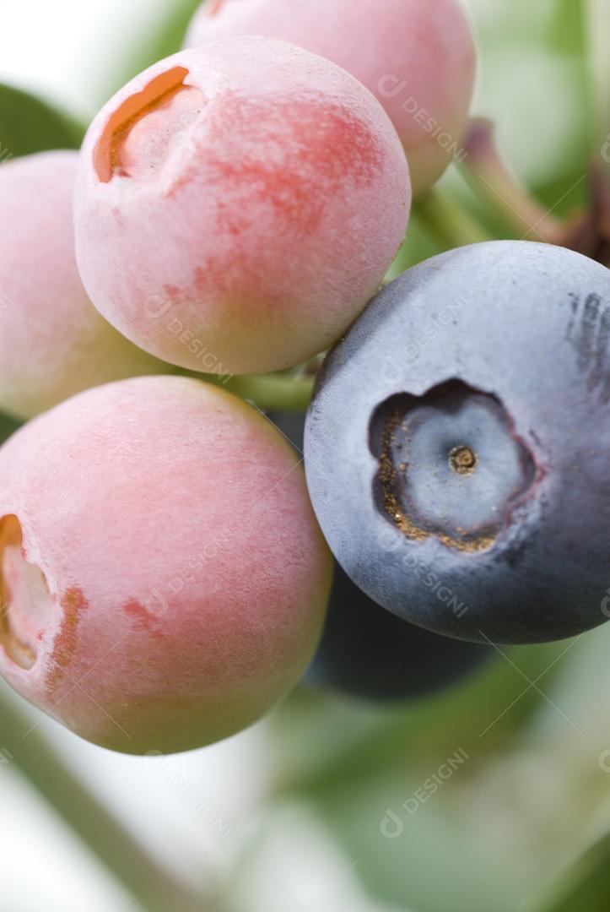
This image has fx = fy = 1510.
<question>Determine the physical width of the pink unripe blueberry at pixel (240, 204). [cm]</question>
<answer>1.3 centimeters.</answer>
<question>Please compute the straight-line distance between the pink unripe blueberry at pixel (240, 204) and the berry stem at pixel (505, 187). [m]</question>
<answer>0.021 meters.</answer>
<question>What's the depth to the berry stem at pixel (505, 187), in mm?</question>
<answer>71 millimeters.</answer>
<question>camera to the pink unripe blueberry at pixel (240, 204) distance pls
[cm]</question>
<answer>5.4 centimeters.</answer>
